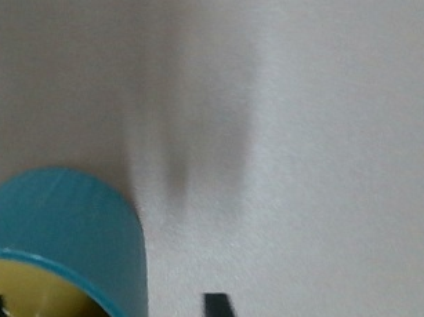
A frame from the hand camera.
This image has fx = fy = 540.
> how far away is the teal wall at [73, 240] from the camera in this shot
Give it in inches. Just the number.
5.5
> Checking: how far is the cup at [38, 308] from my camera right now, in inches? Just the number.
8.2
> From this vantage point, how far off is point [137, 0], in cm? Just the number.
20.3
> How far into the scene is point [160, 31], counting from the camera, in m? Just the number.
0.206
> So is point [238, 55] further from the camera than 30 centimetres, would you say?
no
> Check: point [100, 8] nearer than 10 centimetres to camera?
no
